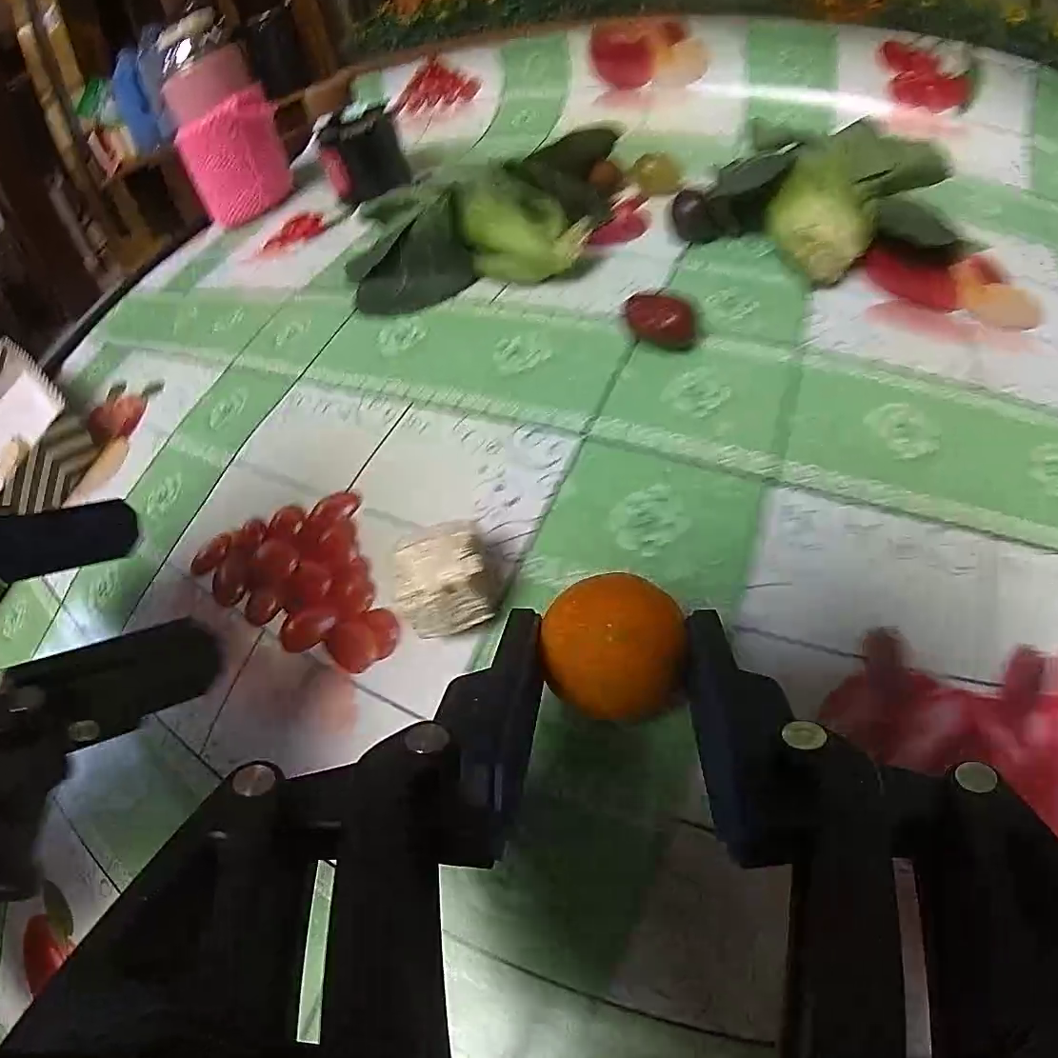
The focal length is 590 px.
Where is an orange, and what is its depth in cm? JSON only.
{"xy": [612, 634], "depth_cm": 10.5}
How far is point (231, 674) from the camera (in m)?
0.14
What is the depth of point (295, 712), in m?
0.13
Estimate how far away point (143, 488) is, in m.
0.20
